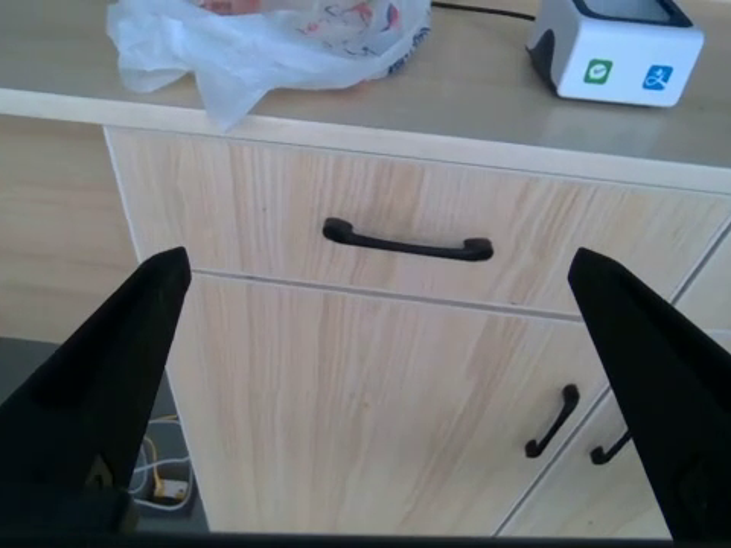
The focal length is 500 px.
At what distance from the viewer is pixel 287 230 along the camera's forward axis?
1.357 feet

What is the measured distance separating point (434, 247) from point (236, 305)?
0.20 m

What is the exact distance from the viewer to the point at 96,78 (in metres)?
0.37

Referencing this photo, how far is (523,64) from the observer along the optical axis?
466 millimetres

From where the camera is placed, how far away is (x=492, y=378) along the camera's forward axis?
52.2cm

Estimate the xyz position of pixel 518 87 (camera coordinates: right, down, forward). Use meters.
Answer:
(0.129, -0.154, 0.426)

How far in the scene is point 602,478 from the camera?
634 millimetres

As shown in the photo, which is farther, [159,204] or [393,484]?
[393,484]

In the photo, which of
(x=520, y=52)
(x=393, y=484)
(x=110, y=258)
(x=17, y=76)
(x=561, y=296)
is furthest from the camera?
(x=110, y=258)

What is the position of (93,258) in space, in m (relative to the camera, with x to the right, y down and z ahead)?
(-0.597, -0.034, 1.099)

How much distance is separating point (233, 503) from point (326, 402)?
1.072 ft

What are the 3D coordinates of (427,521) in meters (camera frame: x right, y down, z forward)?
(0.095, 0.370, 0.749)

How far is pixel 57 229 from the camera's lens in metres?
1.05

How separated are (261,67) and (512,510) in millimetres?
661

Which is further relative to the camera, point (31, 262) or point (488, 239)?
point (31, 262)

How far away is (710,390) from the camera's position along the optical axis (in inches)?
3.37

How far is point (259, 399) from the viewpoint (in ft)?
1.90

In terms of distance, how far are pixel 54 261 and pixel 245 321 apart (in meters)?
0.86

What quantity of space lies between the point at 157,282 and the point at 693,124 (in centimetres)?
44.3

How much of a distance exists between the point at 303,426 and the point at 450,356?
216mm

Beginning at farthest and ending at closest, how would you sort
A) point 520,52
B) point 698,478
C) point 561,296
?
point 520,52 → point 561,296 → point 698,478

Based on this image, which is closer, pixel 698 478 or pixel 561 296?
pixel 698 478

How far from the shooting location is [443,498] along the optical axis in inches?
27.49
